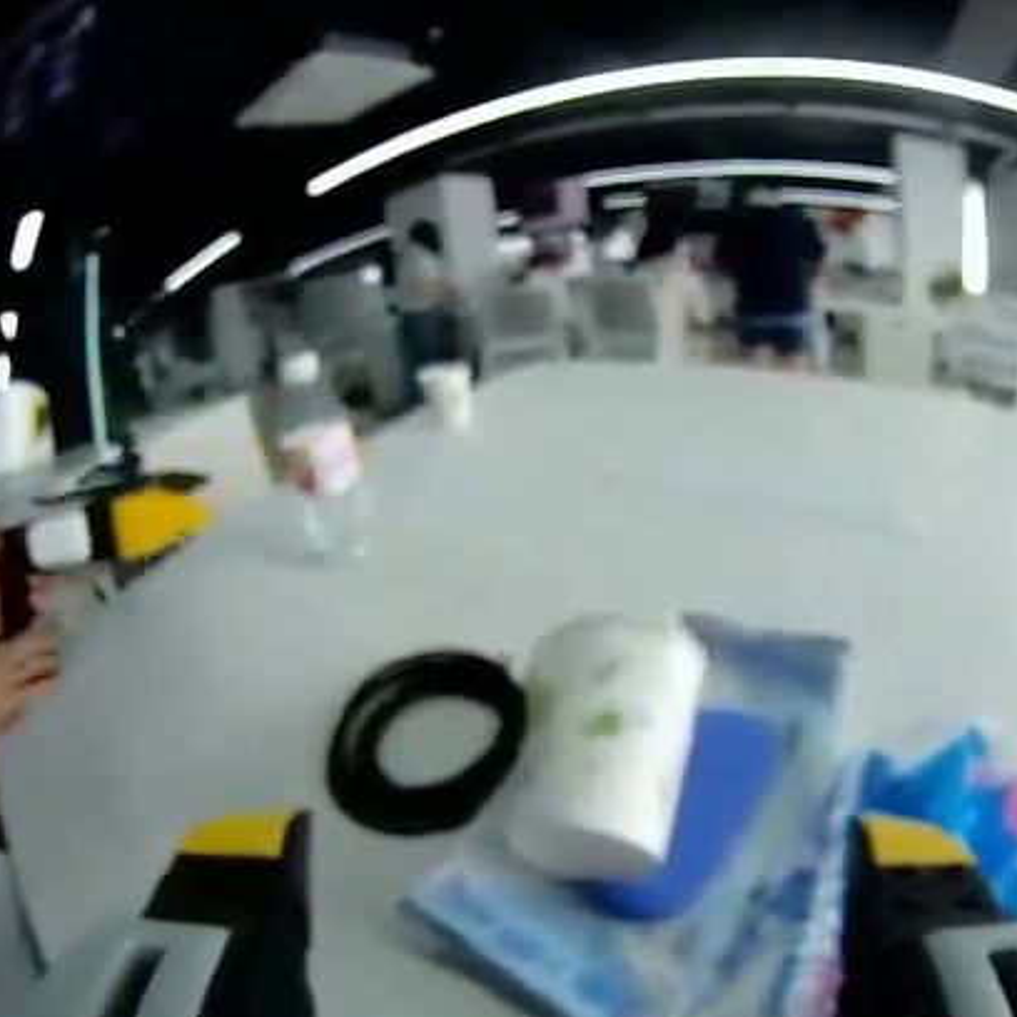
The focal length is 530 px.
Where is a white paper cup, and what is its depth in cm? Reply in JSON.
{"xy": [447, 382], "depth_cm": 69.7}
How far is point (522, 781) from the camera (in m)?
0.164
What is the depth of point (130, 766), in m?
0.243
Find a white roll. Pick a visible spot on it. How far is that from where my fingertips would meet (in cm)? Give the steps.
Where the fingertips would meet: pixel (610, 801), depth ≈ 12.8 cm
White roll: pixel (611, 681), depth ≈ 17.4 cm
Forward = object depth − fingertip depth = 17.4 − 12.8 = 4.6 cm
Right of the fingertips ≈ 0.4 cm
Down from the fingertips ≈ -2.3 cm
Straight-line distance = √(forward² + right² + down²) = √(4.6² + 0.4² + (-2.3)²) = 5.2 cm
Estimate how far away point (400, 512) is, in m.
0.502
